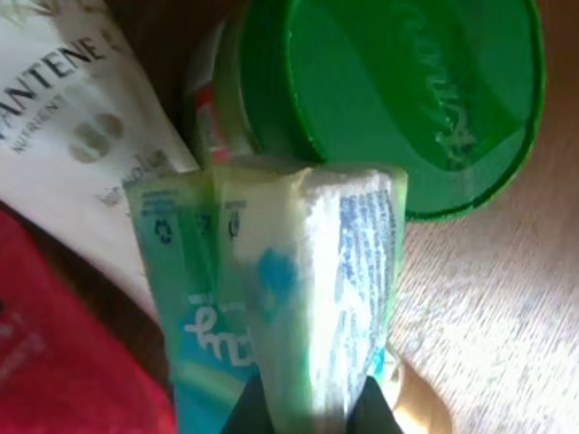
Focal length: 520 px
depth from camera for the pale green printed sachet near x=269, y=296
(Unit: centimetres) 6.7 centimetres
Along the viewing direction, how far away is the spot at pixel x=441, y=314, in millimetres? 216 millimetres
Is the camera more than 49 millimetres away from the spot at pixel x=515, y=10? yep
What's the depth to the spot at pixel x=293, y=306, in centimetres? 6.6 centimetres
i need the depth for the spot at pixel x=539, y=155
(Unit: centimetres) 23.6 centimetres
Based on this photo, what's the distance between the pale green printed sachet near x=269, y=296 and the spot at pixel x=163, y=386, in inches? 4.6 inches
